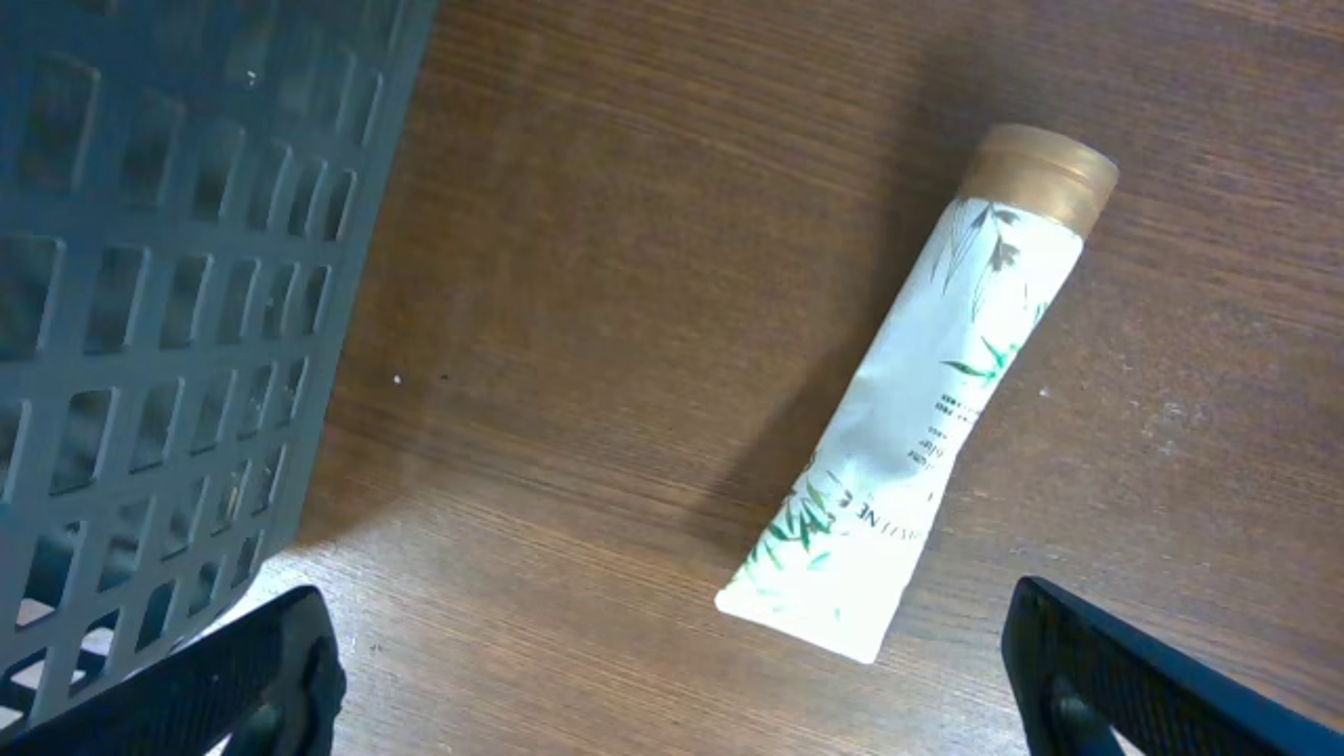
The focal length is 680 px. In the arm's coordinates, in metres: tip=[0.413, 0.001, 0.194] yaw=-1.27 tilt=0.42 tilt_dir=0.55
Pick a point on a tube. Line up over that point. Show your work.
Tube: pixel (820, 584)
Going straight down, the gripper lands at: (722, 434)
Gap right in the image ≈ 0.040 m
Gap up in the image ≈ -0.054 m
Image right, in the arm's axes = (cos(yaw), sin(yaw)) = (cos(-1.27), sin(-1.27)) = (0.296, -0.955)
Image up, in the arm's axes = (-sin(yaw), cos(yaw)) = (0.955, 0.296)
Move = gap right * image right + gap up * image up = 0.040 * (0.296, -0.955) + (-0.054) * (0.955, 0.296) = (-0.040, -0.054) m
Goal = tip + move = (0.413, 0.001) + (-0.040, -0.054) = (0.373, -0.053) m
Length of the move = sqrt((-0.040)^2 + (-0.054)^2) = 0.067 m
Already lined up (within 0.02 m)? 0.067 >= 0.02, so no
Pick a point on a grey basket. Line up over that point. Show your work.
Grey basket: pixel (202, 114)
Going straight down, the gripper lands at: (722, 434)
Gap right in the image ≈ -0.128 m
Gap up in the image ≈ 0.096 m
Image right, in the arm's axes = (cos(yaw), sin(yaw)) = (cos(-1.27), sin(-1.27)) = (0.296, -0.955)
Image up, in the arm's axes = (-sin(yaw), cos(yaw)) = (0.955, 0.296)
Move = gap right * image right + gap up * image up = -0.128 * (0.296, -0.955) + 0.096 * (0.955, 0.296) = (0.054, 0.151) m
Goal = tip + move = (0.413, 0.001) + (0.054, 0.151) = (0.467, 0.152) m
Length of the move = sqrt(0.054^2 + 0.151^2) = 0.160 m
Already lined up (within 0.02 m)? 0.160 >= 0.02, so no
